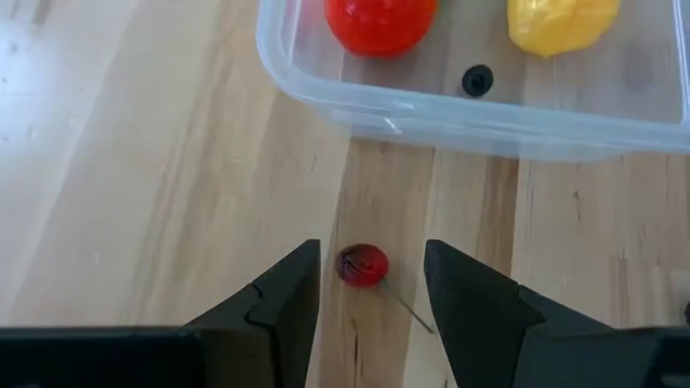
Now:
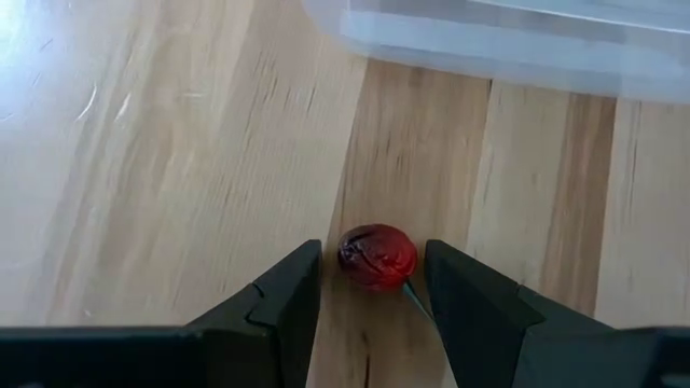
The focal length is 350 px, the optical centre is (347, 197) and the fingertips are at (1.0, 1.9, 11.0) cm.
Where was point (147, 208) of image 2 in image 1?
[203, 237]
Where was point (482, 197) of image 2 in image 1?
[432, 222]
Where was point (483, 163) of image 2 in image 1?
[431, 200]
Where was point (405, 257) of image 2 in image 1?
[380, 263]
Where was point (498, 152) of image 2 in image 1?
[441, 193]
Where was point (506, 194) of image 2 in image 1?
[447, 220]
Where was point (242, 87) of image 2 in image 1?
[266, 156]
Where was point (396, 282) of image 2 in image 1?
[375, 280]
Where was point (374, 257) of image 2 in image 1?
[359, 264]
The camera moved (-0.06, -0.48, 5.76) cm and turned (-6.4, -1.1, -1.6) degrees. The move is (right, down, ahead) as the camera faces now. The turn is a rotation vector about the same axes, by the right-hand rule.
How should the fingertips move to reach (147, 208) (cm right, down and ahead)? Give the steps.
Match in image 1: (203, 237)
Lens distortion: small
Without the rotation = (203, 237) rotated by (6.4, 1.1, 1.6) degrees = (211, 194)
Parallax in x = 211 - 147 = 64 px
Pixels from centre = 211 - 347 = -136 px
Depth = (focal length * move right - pixels from centre * move ahead) / parallax = (350 * (-0.06) - (-136) * 5.76) / 64 = (-21 - (-783.36)) / 64 = 762.36 / 64 = 11.9 cm
Right of the camera = (x - centre x) * depth / focal length = (147 - 347) * 11.9 / 350 = -6.8 cm
Down from the camera = (y - centre y) * depth / focal length = (208 - 197) * 11.9 / 350 = 0.4 cm
From the fingertips = (right, down, depth) - fingertips = (-6.8, 0.4, 11.9) - (1.0, 1.9, 11.0) = (-7.8, -1.5, 0.9) cm
Is that point where the fingertips would close? no
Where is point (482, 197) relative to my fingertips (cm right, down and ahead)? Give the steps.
Match in image 1: (432, 222)
Lens distortion: small
Without the rotation = (432, 222) rotated by (6.4, 1.1, 1.6) degrees = (439, 185)
Parallax in x = 439 - 482 = -43 px
Pixels from centre = 439 - 347 = 92 px
Depth = (focal length * move right - pixels from centre * move ahead) / parallax = (350 * (-0.06) - 92 * 5.76) / (-43) = (-21 - 529.92) / (-43) = -550.92 / (-43) = 12.8 cm
Right of the camera = (x - centre x) * depth / focal length = (482 - 347) * 12.8 / 350 = 4.9 cm
Down from the camera = (y - centre y) * depth / focal length = (197 - 197) * 12.8 / 350 = 0.0 cm
From the fingertips = (right, down, depth) - fingertips = (4.9, 0.0, 12.8) - (1.0, 1.9, 11.0) = (3.9, -1.9, 1.8) cm
Is that point where the fingertips would close? no
